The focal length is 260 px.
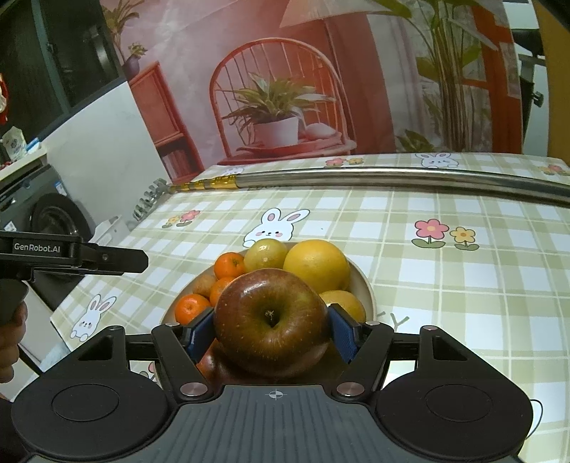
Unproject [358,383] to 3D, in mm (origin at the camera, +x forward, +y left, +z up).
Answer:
(60, -22, -34)

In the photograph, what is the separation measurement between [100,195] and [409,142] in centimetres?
157.7

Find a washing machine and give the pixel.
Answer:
(42, 213)

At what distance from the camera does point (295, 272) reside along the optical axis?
8.49 inches

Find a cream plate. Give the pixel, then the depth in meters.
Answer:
(366, 285), 0.205 meters

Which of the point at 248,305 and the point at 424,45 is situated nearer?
the point at 248,305

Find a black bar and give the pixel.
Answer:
(89, 258)

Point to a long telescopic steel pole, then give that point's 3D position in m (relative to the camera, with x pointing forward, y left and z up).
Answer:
[392,177], at (0.350, -0.173, 0.105)

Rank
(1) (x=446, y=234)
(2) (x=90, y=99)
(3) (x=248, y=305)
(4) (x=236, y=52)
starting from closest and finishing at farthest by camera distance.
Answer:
1. (3) (x=248, y=305)
2. (1) (x=446, y=234)
3. (4) (x=236, y=52)
4. (2) (x=90, y=99)

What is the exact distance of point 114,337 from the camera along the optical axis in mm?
76

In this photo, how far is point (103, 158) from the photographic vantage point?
48.67 inches

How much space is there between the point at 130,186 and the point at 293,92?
1.130m

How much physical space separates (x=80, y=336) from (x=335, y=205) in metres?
0.433

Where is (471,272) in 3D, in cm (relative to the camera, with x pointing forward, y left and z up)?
(20.3, -19.1, -2.2)

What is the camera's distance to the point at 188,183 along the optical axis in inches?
24.48

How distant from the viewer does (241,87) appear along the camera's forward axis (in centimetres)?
67.8

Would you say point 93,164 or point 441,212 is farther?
point 93,164

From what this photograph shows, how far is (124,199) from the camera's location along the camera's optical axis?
1.385 m

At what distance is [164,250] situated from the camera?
1.438 ft

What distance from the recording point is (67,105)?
3.624 feet

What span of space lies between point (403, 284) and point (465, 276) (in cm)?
6.5

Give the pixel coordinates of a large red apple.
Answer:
(270, 325)
